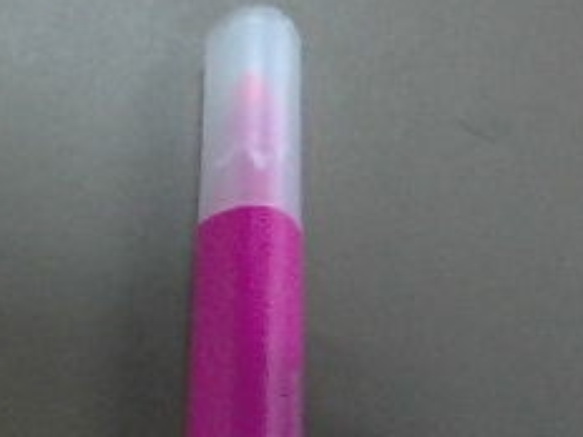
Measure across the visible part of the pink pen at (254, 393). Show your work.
True span: about 1.5 cm
Opposite edges: (189, 393), (300, 393)
Span in the image = 300 - 189 = 111 px
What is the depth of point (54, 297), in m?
0.174
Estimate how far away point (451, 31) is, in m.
0.201
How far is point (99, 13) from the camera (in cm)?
19.8
